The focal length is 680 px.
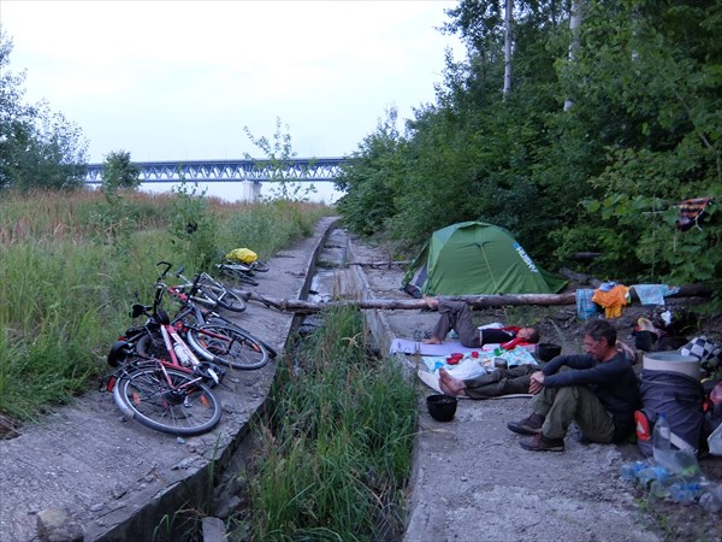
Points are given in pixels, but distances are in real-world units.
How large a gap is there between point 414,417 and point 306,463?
1.28 m

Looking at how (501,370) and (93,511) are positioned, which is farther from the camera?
(501,370)

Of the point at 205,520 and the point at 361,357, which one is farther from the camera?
the point at 361,357

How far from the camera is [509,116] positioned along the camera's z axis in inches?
563

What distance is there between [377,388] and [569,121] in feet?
17.6

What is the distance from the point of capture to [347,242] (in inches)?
984

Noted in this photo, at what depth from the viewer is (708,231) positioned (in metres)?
5.33

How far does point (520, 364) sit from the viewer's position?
7191 millimetres

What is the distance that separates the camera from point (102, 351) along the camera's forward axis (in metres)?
6.18

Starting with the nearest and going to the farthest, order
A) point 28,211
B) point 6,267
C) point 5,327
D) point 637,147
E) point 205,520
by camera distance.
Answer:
point 205,520, point 5,327, point 6,267, point 637,147, point 28,211

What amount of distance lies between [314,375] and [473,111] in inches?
516

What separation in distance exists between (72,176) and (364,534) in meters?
21.5

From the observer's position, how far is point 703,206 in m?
5.26

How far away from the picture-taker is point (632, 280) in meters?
9.36

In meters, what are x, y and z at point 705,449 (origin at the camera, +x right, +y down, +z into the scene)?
(2.36, 1.22, 4.67)

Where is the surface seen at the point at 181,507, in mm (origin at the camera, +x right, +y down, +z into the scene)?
(-1223, 1607, 4637)

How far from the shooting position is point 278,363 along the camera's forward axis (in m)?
7.58

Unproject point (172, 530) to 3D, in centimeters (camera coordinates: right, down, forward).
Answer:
(-126, 173, 456)

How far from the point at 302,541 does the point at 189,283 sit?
420cm

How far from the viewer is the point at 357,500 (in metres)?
4.84

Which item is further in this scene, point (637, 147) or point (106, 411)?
point (637, 147)

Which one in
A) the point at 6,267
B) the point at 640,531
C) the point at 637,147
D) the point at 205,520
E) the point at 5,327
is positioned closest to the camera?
the point at 640,531

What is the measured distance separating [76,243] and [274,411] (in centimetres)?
390
